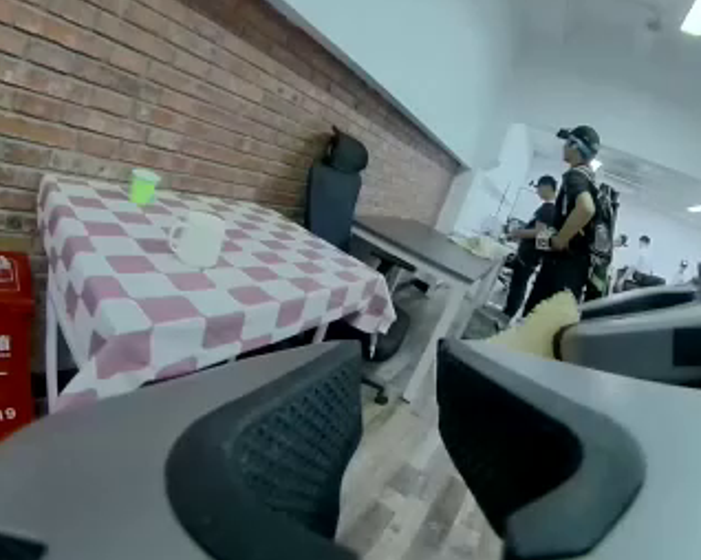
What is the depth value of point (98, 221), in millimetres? 652 millimetres
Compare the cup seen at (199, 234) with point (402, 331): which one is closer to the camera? the cup seen at (199, 234)
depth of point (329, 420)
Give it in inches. 4.2 inches
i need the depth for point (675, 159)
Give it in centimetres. 211.3 centimetres
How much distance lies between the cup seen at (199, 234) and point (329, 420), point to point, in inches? 25.5 inches
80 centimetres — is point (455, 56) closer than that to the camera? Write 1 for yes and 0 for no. 0
